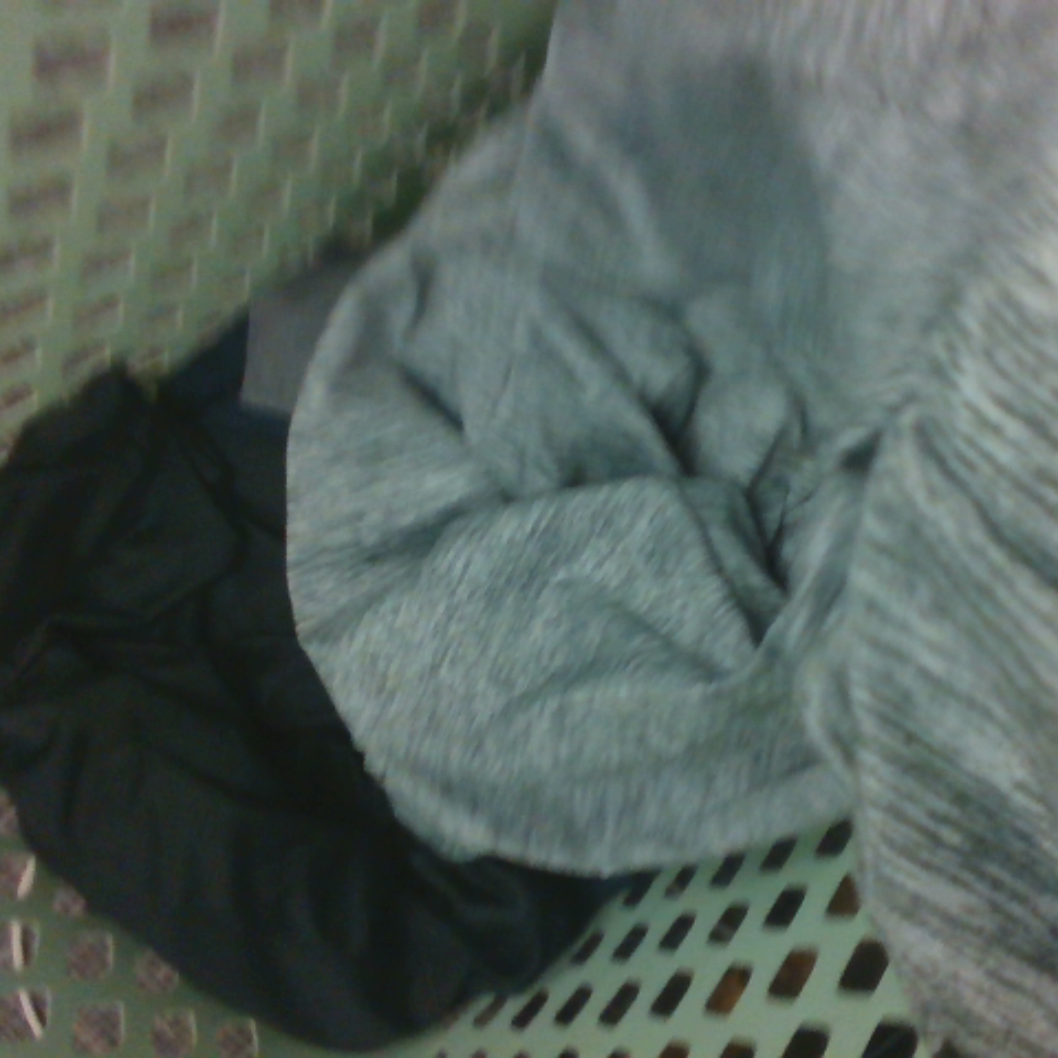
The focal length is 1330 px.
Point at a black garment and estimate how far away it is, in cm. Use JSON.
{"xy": [175, 730], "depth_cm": 61.5}
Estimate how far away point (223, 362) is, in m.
0.670
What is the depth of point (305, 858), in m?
0.630
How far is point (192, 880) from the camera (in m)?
0.609
